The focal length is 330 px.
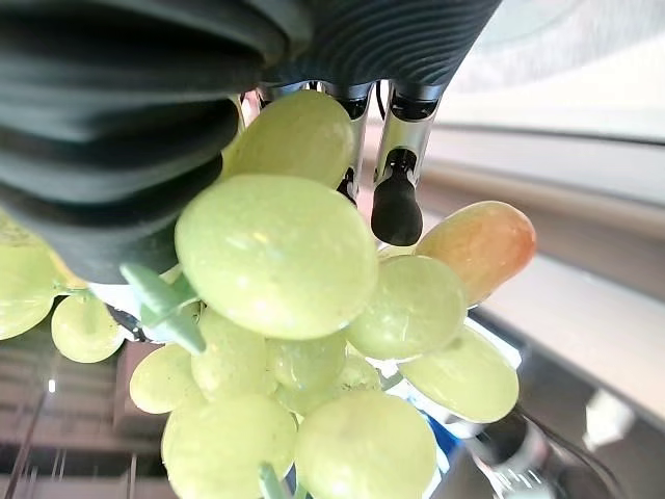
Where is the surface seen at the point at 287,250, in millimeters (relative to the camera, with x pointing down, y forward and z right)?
(-3, 62, -5)

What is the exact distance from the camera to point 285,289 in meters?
0.062

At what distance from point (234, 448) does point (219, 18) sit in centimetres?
8.5

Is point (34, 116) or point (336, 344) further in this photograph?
point (336, 344)

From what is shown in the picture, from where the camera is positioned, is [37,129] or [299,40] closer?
[37,129]

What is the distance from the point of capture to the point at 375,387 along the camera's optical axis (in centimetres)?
8.5

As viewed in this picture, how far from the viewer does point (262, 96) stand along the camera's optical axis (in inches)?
4.28

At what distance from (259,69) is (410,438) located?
8.5 cm

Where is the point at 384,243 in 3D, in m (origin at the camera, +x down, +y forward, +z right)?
(-0.009, 0.129, 0.027)

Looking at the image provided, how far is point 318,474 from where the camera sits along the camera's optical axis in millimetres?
74

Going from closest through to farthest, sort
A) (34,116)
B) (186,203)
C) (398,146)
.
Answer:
(34,116)
(186,203)
(398,146)

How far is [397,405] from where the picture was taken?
81 millimetres

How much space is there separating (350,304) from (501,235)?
47mm

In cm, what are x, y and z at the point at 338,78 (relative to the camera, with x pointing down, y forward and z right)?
(-5.5, 9.6, 0.7)

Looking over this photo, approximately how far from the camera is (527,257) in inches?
3.63

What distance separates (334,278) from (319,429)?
1.49 inches

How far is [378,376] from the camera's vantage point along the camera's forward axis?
86 mm

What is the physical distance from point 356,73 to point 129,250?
76 mm

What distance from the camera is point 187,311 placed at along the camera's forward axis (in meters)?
0.073

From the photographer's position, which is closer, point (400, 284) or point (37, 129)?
point (37, 129)

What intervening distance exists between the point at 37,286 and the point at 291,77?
9.9 cm

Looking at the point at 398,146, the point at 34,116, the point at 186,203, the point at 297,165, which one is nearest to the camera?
the point at 34,116

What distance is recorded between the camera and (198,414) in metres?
0.082
